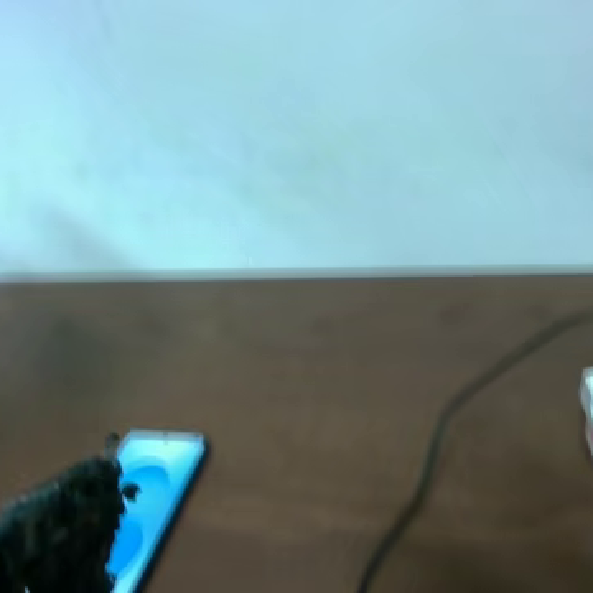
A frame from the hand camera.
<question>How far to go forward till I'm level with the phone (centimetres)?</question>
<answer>25.5 cm more.</answer>
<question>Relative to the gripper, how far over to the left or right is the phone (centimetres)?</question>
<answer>Approximately 16.0 cm to the left.</answer>
